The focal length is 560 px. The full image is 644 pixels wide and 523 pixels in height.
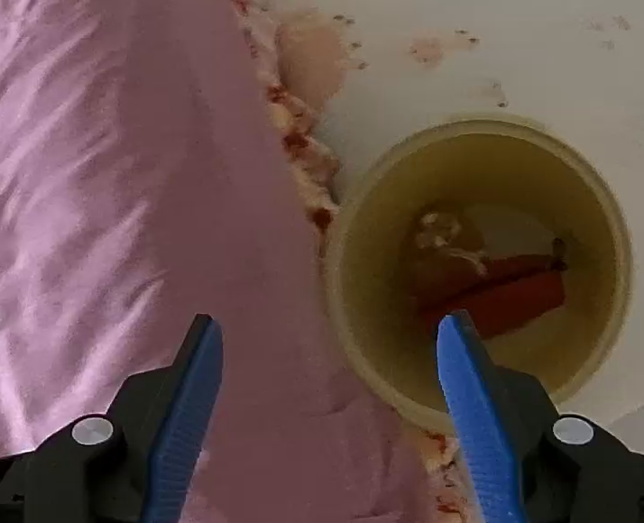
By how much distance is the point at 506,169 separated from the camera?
568 mm

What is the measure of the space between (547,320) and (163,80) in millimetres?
552

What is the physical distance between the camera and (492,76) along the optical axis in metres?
0.738

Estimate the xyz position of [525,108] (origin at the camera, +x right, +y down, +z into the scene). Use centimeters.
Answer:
(28.7, -20.9, 72.0)

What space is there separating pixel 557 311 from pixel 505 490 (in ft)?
2.145

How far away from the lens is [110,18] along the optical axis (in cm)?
35.2

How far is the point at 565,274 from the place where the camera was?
0.660 metres

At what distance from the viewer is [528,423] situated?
3.34 inches

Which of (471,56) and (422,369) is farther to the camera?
(471,56)

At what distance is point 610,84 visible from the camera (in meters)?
0.678

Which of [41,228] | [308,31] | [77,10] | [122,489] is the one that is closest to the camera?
[122,489]

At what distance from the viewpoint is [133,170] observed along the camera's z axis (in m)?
0.320

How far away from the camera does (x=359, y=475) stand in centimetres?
34.9

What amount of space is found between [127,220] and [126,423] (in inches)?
9.47

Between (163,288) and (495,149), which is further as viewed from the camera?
(495,149)

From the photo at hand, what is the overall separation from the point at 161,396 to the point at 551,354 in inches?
23.96

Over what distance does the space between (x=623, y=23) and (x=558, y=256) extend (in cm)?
36.4

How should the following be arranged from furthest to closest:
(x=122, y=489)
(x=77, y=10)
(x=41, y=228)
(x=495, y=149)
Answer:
(x=495, y=149), (x=77, y=10), (x=41, y=228), (x=122, y=489)

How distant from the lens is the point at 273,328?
344 millimetres

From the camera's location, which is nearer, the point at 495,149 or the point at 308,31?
the point at 495,149

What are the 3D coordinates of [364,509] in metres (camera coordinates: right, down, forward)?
(0.027, 0.162, 0.335)

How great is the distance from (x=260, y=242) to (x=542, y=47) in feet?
1.890

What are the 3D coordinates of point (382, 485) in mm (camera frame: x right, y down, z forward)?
(42, 159, 366)
